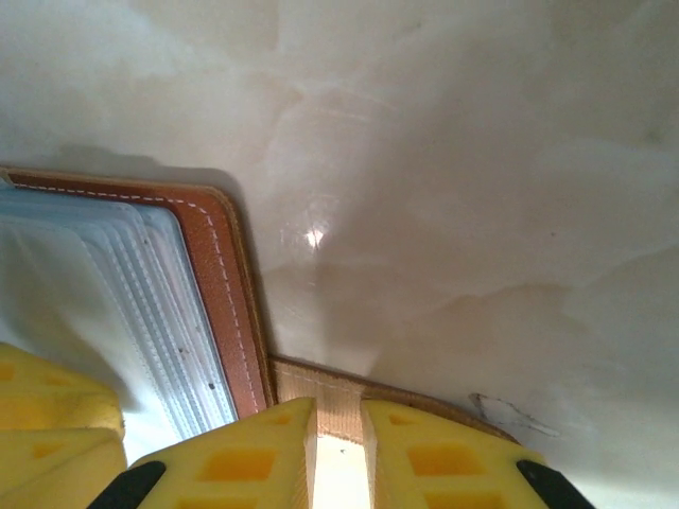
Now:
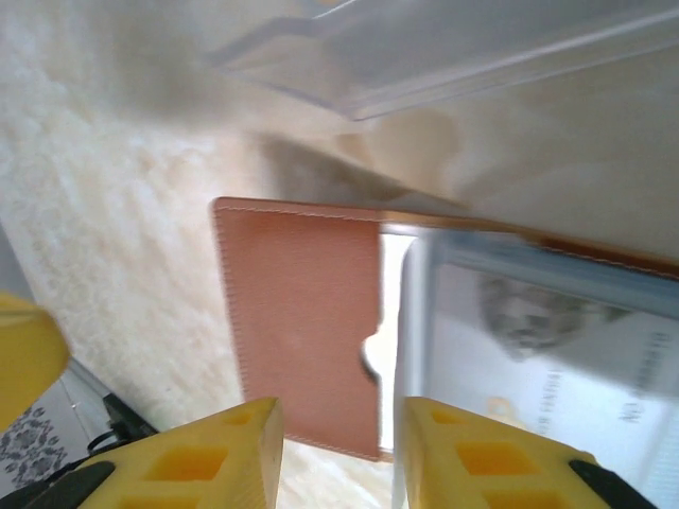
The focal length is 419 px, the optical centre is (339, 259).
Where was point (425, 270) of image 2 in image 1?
out of view
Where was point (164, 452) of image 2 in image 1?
on the gripper
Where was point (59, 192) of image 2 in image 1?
out of view
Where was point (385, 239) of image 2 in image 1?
out of view
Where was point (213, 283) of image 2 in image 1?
out of view
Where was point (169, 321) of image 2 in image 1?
out of view
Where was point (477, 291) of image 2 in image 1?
out of view
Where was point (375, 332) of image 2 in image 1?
out of view
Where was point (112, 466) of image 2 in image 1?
on the gripper
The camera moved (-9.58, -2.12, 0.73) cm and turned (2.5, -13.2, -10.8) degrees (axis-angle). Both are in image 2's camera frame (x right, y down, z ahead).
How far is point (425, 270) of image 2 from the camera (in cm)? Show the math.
In image 1: out of view, so can't triangulate
Depth by eye ≈ 11.4 cm
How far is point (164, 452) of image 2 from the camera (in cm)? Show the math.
In image 1: it moves with the camera, so can't triangulate
Depth by eye ≈ 6.8 cm
